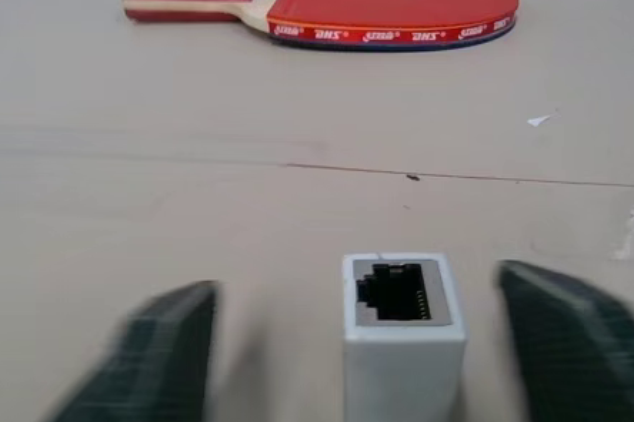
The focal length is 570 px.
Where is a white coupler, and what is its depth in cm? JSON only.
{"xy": [404, 361], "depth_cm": 7.8}
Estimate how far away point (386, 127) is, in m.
0.20
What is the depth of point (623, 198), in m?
0.16
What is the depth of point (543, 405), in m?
0.09
